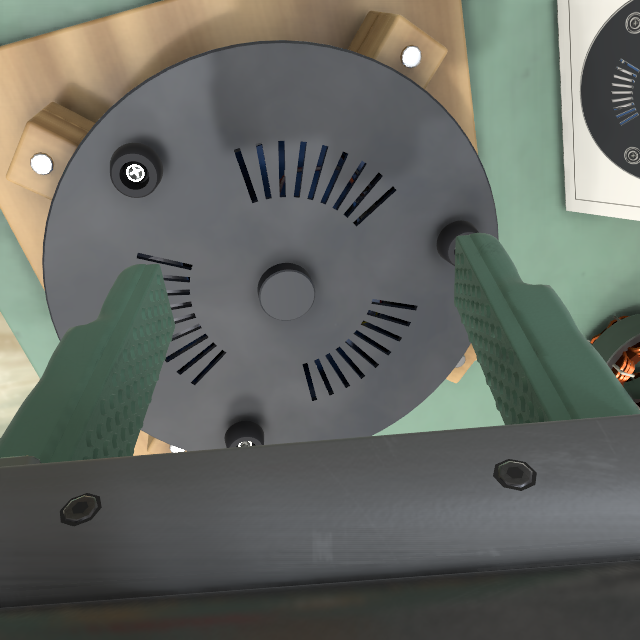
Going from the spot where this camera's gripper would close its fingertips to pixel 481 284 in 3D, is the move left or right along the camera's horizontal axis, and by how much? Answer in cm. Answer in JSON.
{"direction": "right", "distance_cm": 3.8}

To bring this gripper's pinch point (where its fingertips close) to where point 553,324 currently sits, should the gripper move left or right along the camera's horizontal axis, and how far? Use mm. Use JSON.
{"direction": "right", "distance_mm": 47}

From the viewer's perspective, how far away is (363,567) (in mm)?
62

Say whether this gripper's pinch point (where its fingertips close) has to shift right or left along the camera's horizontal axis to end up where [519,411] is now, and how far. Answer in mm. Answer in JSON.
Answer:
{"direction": "right", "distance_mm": 39}

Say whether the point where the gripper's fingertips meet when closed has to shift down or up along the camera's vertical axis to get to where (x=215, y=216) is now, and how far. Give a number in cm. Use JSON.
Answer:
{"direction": "up", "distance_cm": 3.8}

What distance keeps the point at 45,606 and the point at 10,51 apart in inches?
12.27

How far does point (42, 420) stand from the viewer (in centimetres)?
10.6

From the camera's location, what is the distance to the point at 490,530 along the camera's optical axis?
64 millimetres

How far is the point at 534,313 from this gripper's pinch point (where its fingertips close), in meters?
0.063

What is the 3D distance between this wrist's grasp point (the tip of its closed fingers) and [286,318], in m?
0.145

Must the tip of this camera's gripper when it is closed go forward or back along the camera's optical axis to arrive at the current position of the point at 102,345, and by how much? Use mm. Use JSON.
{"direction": "back", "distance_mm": 38}

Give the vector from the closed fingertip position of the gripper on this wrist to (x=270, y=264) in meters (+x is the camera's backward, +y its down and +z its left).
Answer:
(-0.139, -0.017, 0.022)

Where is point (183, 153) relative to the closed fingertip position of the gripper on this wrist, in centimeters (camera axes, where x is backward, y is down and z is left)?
(-10.7, -6.3, 5.7)

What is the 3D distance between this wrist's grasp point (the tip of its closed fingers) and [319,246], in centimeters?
14.1

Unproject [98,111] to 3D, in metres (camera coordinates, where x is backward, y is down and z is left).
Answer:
(-0.319, -0.108, 0.115)

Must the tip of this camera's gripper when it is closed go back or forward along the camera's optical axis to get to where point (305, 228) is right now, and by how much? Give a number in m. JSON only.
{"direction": "forward", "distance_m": 0.133}

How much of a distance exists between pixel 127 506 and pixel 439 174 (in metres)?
0.255

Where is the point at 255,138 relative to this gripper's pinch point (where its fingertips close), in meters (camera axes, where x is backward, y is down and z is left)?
(-0.109, -0.071, 0.026)

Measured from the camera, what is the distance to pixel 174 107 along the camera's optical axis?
0.261 metres

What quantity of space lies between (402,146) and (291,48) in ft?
0.219
